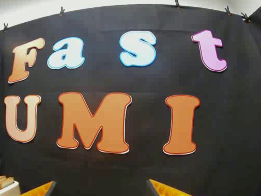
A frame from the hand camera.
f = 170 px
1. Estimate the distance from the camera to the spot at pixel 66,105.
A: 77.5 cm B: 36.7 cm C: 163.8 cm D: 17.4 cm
A: 77.5 cm
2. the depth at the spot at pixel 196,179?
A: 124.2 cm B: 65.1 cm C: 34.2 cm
B: 65.1 cm
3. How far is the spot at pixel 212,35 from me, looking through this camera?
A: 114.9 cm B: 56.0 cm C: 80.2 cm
C: 80.2 cm
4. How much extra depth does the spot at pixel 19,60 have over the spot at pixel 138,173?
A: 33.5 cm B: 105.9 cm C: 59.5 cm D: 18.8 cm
D: 18.8 cm
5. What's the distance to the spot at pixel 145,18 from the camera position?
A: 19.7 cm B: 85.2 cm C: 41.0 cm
B: 85.2 cm
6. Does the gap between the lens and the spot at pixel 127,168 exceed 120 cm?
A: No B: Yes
A: No
